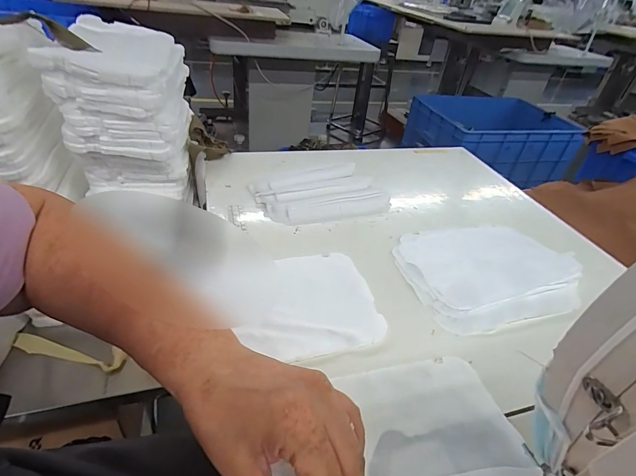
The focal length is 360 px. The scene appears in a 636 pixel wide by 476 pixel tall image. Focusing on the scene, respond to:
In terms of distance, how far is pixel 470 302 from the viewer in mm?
382

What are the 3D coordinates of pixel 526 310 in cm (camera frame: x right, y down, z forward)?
(22.6, 7.8, 38.9)

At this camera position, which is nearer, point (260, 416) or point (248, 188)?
point (260, 416)

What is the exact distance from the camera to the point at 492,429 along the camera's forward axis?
28.5 centimetres

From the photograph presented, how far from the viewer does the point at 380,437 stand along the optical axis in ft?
0.897

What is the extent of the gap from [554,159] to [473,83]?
0.949 metres

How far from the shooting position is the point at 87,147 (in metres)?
0.436

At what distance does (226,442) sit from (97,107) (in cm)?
39.1

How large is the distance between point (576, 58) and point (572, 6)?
0.273m

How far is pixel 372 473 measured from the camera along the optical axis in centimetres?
25.4

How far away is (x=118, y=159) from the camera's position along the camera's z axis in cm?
47.0

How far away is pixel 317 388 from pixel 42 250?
232 mm

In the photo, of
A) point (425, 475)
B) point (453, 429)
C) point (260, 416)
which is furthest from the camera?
point (453, 429)

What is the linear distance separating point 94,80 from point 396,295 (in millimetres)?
405

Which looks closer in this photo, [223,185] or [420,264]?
[420,264]

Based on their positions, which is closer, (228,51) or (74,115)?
(74,115)

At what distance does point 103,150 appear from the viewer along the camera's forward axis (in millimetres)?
443

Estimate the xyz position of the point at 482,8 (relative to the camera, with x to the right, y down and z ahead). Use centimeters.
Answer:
(98.6, -138.2, 215.1)

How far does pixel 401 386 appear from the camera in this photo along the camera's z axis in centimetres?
30.8

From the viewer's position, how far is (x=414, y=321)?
0.367 m

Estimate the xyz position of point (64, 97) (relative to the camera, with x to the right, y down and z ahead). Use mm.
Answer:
(-282, -157, 400)

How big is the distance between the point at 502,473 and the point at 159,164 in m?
0.488

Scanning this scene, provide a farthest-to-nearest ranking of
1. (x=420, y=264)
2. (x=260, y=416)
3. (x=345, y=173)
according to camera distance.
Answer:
(x=345, y=173) → (x=420, y=264) → (x=260, y=416)
